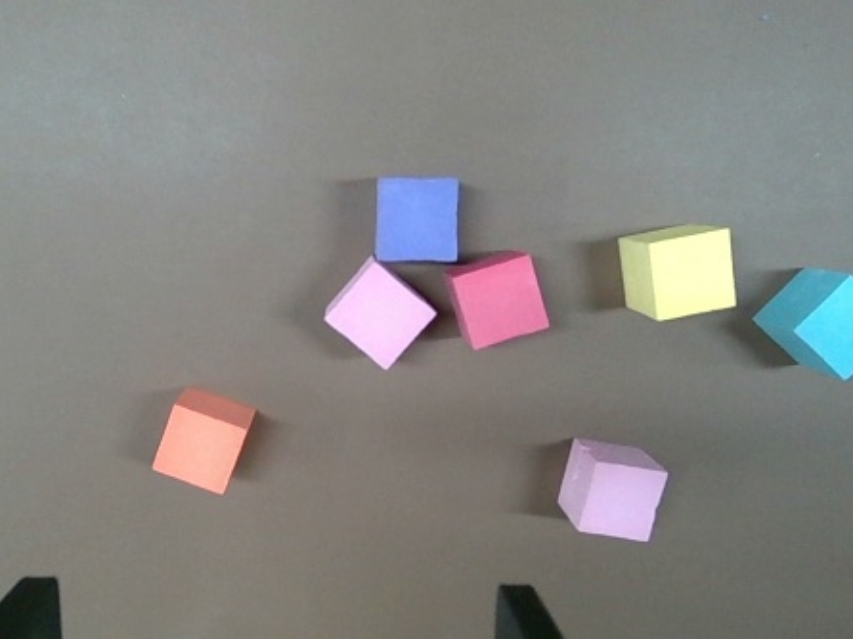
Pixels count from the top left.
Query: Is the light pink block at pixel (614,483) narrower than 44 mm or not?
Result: Nope.
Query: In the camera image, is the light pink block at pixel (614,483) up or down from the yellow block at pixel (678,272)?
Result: Down.
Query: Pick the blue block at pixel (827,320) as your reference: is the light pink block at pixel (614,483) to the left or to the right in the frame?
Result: Left.
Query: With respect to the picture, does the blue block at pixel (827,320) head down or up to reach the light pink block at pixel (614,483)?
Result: Down.
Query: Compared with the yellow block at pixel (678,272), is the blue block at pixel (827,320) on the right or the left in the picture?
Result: Right.
